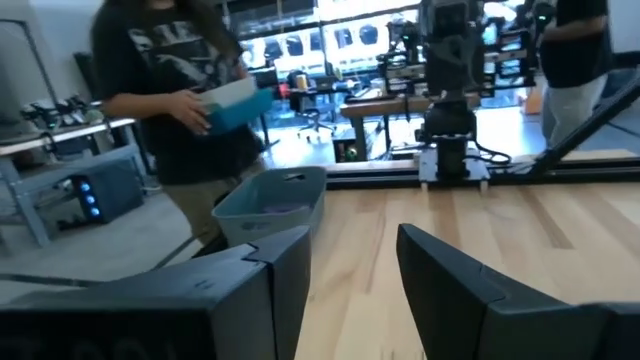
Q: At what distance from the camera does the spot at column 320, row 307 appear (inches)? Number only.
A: 14.5
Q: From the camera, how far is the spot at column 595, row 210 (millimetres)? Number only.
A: 475
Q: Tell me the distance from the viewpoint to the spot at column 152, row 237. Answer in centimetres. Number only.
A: 251.8
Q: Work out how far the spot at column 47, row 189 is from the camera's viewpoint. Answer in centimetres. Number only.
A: 289.7
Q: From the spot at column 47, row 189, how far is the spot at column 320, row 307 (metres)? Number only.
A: 3.549
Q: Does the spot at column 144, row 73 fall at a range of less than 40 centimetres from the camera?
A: no
